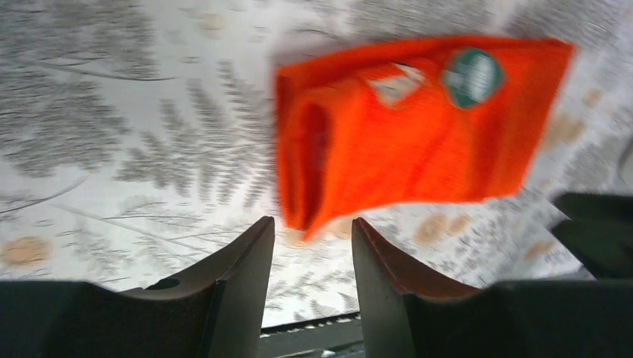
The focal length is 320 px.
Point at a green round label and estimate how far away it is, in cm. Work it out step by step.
Pixel: (473, 74)
Edges: (450, 99), (492, 57)
Span in the image = sqrt((492 - 450)^2 + (99 - 57)^2) = 59 px
Real span: about 4.1 cm
Depth = focal length * real span / span in the image = 320 * 4.1 / 59 = 22.2 cm
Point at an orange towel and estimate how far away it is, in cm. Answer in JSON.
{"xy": [412, 115], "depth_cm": 20.5}
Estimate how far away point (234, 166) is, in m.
0.203
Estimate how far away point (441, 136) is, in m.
0.232
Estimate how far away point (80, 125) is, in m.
0.156
